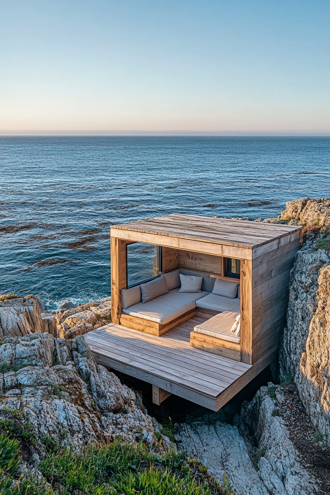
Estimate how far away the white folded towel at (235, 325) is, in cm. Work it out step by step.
Endpoints: (239, 314), (238, 333)
Actual size ≈ 40.4 cm
Apparent size = √((239 - 238)² + (333 - 314)²) = 19 px
Focal length ≈ 380 px
Distance = focal length × actual size / apparent size = 380 × 40.4 / 19 = 808.0 cm
